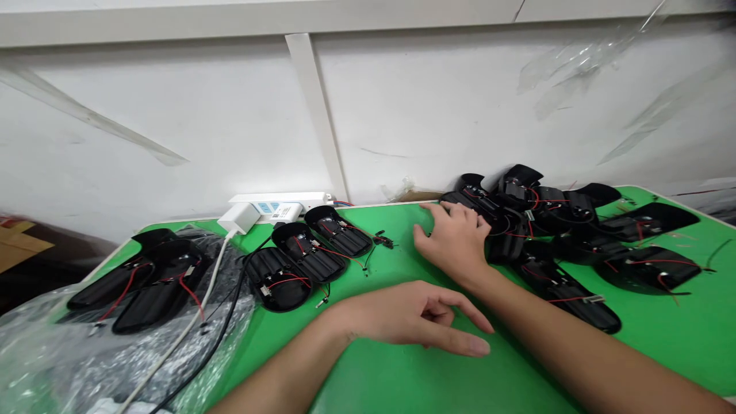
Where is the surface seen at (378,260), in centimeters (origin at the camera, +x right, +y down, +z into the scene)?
(1.0, 11.6, 30.0)

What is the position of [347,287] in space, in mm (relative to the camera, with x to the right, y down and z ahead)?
(-37, 158, 268)

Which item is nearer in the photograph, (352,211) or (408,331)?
(408,331)

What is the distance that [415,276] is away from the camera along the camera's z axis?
0.283 meters

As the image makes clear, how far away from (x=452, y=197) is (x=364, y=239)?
0.209 m

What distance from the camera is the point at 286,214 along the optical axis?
31.6 centimetres

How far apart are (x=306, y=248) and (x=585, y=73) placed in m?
0.530

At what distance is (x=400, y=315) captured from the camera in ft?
0.522

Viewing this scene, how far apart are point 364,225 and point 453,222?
0.164 meters

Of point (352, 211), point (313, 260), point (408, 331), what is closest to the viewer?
point (408, 331)

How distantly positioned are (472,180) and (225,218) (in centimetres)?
48.9

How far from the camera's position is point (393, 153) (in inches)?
13.02

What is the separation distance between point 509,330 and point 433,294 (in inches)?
4.22

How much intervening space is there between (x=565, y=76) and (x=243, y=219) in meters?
0.583

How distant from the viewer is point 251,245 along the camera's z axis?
0.329 meters

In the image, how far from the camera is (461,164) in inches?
14.86

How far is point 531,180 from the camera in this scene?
0.379 m

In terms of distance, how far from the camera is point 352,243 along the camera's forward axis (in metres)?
0.295

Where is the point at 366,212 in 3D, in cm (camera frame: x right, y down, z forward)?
(-1.2, 1.5, 38.1)

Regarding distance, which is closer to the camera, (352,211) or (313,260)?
(313,260)

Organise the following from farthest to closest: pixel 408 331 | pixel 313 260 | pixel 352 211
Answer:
pixel 352 211, pixel 313 260, pixel 408 331

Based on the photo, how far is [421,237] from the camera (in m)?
0.274
